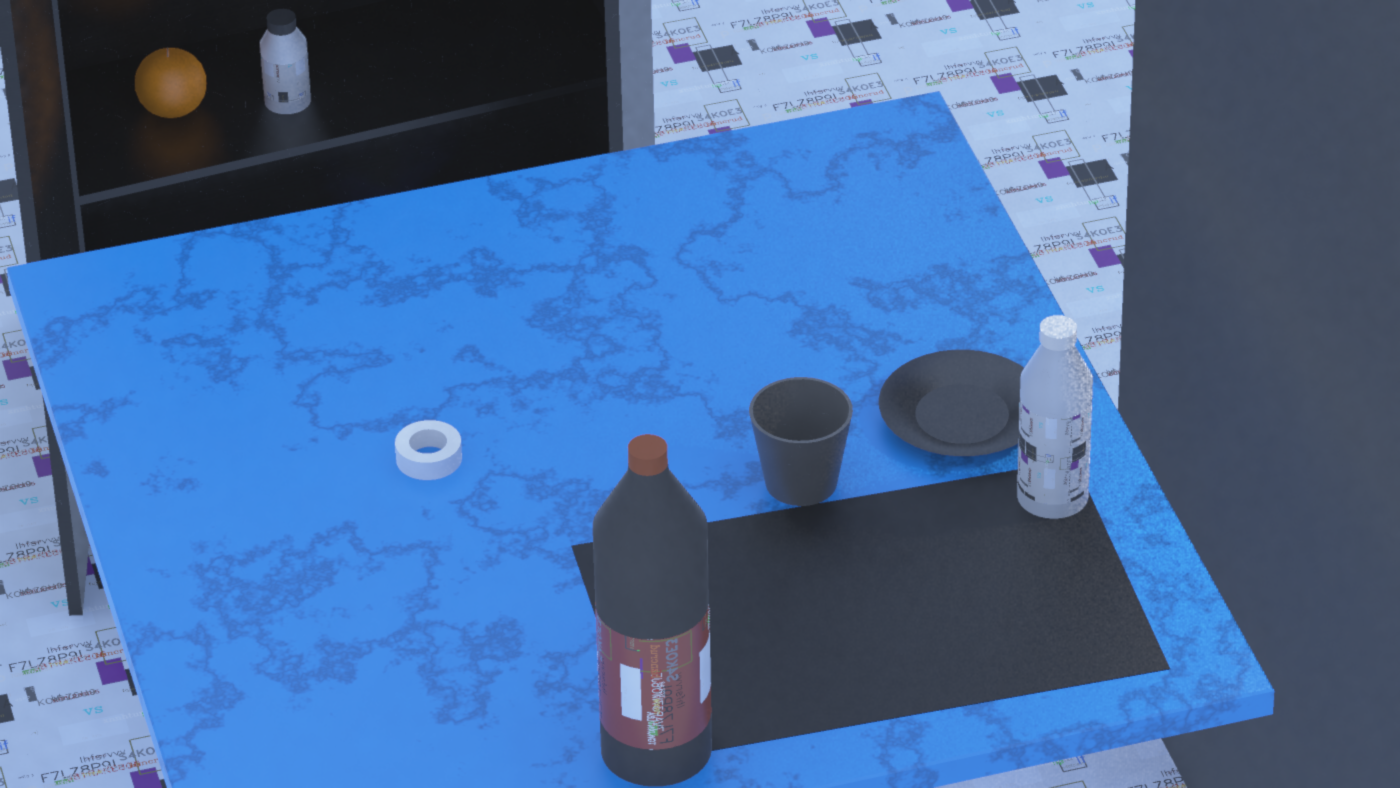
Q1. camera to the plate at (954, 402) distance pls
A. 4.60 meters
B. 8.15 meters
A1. A

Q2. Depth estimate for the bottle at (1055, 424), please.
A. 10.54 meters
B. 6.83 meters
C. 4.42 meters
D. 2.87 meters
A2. C

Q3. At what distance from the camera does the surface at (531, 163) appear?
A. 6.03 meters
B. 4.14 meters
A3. A

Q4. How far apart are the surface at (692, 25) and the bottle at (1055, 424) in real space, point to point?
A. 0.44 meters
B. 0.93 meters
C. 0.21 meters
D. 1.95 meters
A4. D

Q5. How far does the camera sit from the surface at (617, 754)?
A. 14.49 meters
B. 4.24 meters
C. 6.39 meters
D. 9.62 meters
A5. B

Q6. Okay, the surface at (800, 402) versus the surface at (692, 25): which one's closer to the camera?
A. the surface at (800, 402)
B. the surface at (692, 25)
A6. A

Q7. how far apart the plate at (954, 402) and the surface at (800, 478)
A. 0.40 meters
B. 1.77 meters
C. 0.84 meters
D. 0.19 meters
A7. D

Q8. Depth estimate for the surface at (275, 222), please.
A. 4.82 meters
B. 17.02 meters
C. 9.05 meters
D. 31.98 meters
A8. A

